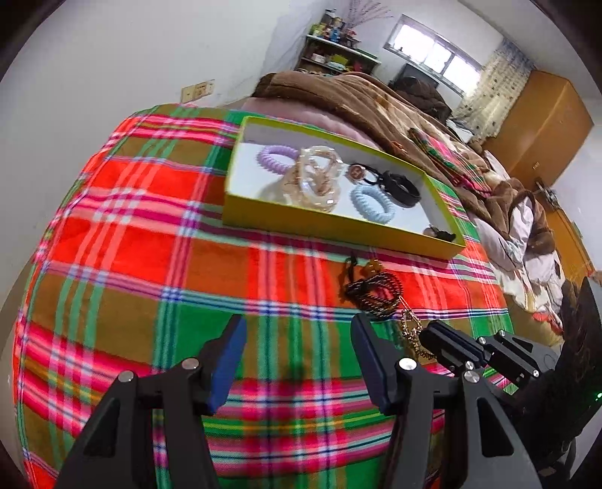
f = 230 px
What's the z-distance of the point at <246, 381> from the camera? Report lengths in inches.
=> 4.9 in
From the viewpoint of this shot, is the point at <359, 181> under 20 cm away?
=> no
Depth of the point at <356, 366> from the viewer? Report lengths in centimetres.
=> 14.9 cm
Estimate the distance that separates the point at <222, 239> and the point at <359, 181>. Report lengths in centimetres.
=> 19.0 cm
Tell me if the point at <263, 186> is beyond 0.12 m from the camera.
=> yes
